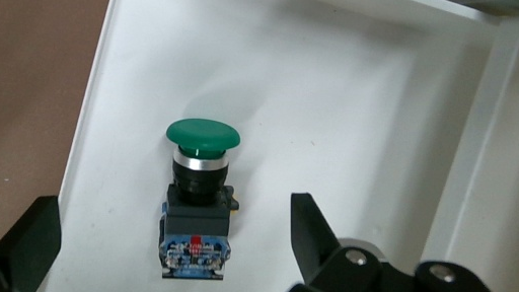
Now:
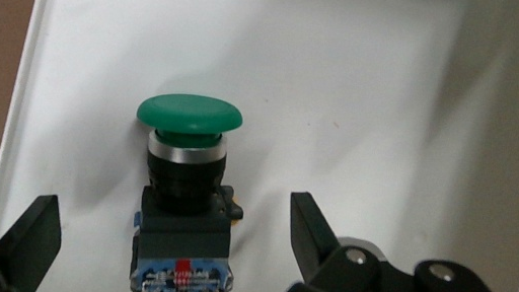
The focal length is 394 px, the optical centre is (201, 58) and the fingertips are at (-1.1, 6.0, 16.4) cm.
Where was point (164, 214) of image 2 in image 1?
[183, 204]
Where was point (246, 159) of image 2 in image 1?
[244, 166]
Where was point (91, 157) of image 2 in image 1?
[132, 162]
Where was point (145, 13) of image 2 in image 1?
[172, 58]
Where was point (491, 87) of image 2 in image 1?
[436, 113]
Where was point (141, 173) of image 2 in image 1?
[167, 175]
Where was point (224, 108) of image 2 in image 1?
[228, 132]
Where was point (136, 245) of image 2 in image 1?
[162, 225]
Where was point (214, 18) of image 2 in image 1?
[223, 63]
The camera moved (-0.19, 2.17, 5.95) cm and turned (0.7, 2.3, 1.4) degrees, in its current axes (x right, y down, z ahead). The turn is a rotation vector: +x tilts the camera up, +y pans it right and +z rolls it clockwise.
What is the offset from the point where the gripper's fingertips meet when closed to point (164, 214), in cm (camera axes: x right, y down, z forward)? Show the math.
Match in image 1: (183, 204)
Lens distortion: small
With the camera's turn undone = (183, 204) rotated by (-0.7, -2.3, -1.4) degrees = (171, 210)
Parallax in x = 171 - 164 = 7 px, too small to triangulate
Estimated depth ≈ 14.2 cm
Right of the camera = (x - centre x) × depth / focal length = (164 - 201) × 14.2 / 394 = -1.3 cm
Down from the camera = (y - centre y) × depth / focal length = (214 - 58) × 14.2 / 394 = 5.6 cm
Offset = (right, down, depth) - fingertips = (-1.3, 5.6, 14.2) - (-1.1, 6.0, 16.4) = (-0.2, -0.4, -2.2) cm
Would closing now pinch that exact spot? yes
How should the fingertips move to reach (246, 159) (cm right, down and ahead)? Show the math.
Match in image 1: (244, 166)
Lens distortion: small
With the camera's turn undone = (244, 166) rotated by (-0.7, -2.3, -1.4) degrees = (231, 170)
Parallax in x = 231 - 246 = -15 px
Pixels from centre = 231 - 201 = 30 px
Depth = (focal length × move right - pixels from centre × move ahead) / parallax = (394 × (-0.19) - 30 × 5.95) / (-15) = (-74.86 - 178.5) / (-15) = -253.36 / (-15) = 16.9 cm
Right of the camera = (x - centre x) × depth / focal length = (246 - 201) × 16.9 / 394 = 1.9 cm
Down from the camera = (y - centre y) × depth / focal length = (159 - 58) × 16.9 / 394 = 4.3 cm
Offset = (right, down, depth) - fingertips = (1.9, 4.3, 16.9) - (-1.1, 6.0, 16.4) = (3.0, -1.7, 0.5) cm
Would closing now pinch that exact spot? maybe
